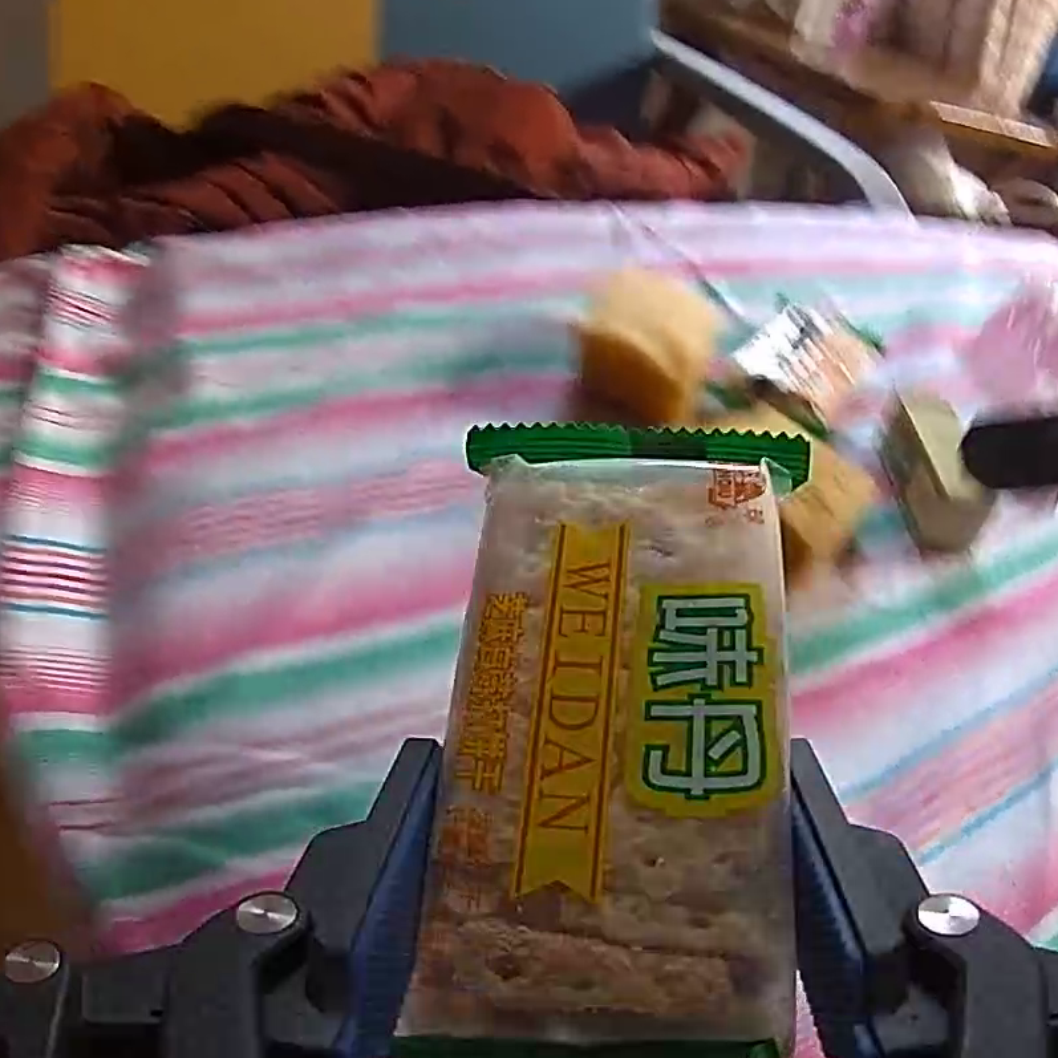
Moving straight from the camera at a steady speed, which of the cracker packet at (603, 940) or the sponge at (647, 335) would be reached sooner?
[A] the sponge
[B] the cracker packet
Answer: B
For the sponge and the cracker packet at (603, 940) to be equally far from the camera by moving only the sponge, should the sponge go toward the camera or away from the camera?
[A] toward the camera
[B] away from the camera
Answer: A
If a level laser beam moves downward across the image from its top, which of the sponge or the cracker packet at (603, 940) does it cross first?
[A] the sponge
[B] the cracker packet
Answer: A
